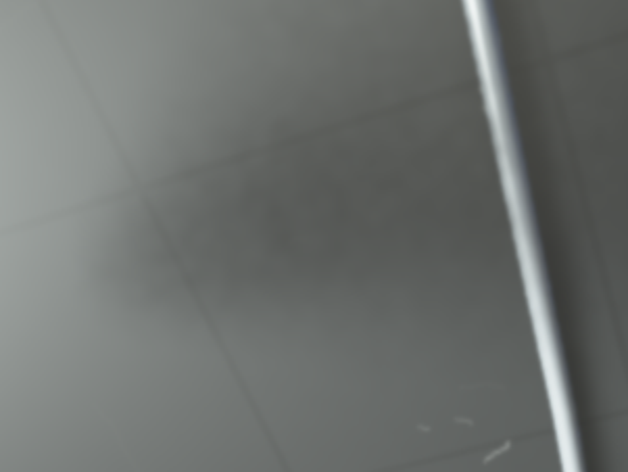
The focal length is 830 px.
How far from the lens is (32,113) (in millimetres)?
113

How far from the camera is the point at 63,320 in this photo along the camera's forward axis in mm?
127

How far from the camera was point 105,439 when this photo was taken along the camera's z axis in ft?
0.446

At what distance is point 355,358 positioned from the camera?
0.123m

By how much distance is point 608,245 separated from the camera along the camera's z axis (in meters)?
0.110

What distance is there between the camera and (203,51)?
10.6cm

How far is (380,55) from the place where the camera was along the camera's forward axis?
10.3 centimetres

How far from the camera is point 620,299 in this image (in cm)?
11.3

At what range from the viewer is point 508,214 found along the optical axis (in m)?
0.110
